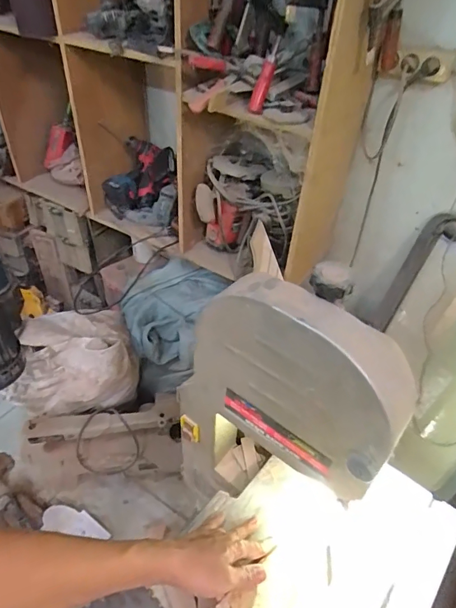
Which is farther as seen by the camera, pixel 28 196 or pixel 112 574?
pixel 28 196

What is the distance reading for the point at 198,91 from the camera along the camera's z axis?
1.003m

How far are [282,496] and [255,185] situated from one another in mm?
854

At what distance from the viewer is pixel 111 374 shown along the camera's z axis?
4.325ft

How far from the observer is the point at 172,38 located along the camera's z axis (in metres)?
0.939

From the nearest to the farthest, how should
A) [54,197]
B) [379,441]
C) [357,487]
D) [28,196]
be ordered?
[379,441]
[357,487]
[54,197]
[28,196]

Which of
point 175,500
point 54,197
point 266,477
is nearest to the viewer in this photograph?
point 266,477

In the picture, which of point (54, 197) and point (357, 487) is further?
point (54, 197)

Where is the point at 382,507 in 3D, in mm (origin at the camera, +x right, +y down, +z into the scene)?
(232, 306, 645)

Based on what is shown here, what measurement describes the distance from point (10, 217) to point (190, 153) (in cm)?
94.0

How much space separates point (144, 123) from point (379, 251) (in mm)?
822

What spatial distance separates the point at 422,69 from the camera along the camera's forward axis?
3.054 ft

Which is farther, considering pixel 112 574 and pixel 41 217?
pixel 41 217

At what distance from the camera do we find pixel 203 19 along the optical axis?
3.281 ft

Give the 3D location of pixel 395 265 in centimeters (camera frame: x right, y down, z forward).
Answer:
(50.9, -11.8, 130.0)

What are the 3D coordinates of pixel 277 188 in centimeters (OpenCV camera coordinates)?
(12.4, -29.4, 108.8)

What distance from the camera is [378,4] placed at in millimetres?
796

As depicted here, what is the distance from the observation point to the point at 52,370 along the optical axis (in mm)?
1354

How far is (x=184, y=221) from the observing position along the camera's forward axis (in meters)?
1.302

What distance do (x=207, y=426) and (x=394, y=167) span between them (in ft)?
2.843

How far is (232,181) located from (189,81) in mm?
284

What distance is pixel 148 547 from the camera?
455 millimetres

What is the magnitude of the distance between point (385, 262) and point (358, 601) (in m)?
0.978
